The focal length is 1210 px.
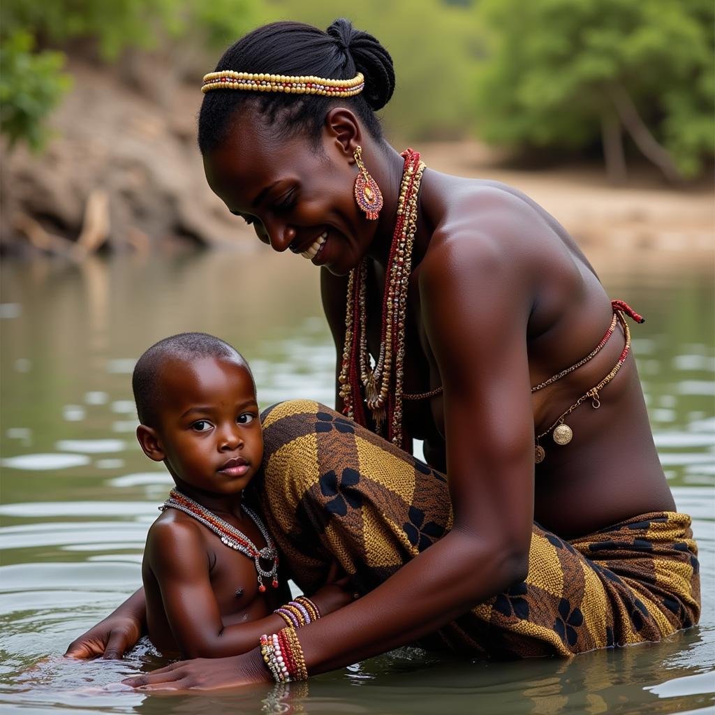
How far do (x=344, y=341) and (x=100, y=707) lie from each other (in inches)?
50.8

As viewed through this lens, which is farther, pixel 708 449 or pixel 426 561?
pixel 708 449

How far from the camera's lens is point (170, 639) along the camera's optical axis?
9.98 feet

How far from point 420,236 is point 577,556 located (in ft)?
2.83

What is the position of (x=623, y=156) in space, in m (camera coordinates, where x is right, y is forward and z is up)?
(7.73, 35.06, 5.82)

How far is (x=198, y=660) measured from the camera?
2.71m

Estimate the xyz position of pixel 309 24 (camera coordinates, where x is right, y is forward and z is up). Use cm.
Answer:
(-12, 296, 82)

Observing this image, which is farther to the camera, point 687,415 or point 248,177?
point 687,415

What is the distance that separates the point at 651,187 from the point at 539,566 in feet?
102

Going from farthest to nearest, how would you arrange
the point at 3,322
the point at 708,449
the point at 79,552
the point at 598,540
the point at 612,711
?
the point at 3,322 > the point at 708,449 > the point at 79,552 > the point at 598,540 > the point at 612,711

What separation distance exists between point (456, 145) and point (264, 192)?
39.8m

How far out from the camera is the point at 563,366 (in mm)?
2877

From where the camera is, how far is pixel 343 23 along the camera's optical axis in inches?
117

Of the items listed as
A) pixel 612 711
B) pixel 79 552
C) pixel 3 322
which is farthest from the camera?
pixel 3 322

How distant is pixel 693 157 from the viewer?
31.2 m

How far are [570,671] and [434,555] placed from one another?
51cm

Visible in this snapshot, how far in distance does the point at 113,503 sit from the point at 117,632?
1569 mm

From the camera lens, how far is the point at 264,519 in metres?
3.16

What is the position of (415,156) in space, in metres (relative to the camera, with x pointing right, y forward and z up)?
(0.14, 3.02, 0.50)

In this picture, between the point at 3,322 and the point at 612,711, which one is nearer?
the point at 612,711

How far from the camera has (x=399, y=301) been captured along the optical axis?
306 centimetres

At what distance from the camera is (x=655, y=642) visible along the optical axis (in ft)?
10.00

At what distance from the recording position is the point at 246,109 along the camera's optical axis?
271 centimetres
